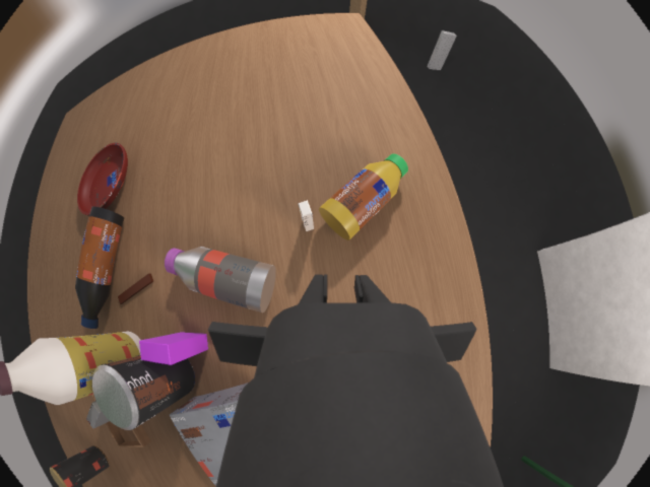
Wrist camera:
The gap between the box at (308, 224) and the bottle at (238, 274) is 53 mm.
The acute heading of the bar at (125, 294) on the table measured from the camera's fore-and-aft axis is 57 deg.
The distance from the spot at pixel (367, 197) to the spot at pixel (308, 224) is 69 mm.
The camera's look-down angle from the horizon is 78 deg.
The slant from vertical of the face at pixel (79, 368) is 0 deg.
